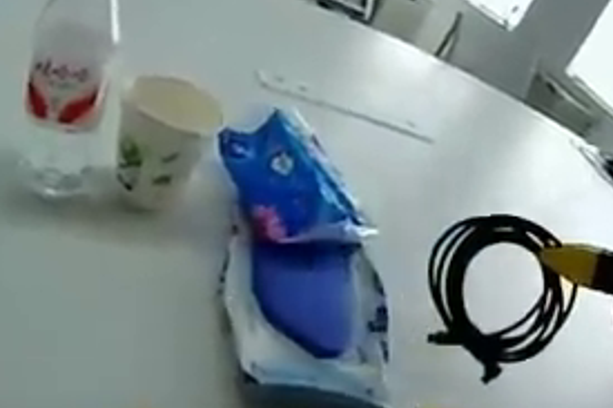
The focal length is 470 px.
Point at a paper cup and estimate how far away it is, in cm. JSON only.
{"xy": [150, 148], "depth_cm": 29.0}
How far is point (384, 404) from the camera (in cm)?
26.6
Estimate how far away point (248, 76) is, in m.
0.588
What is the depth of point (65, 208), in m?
0.298
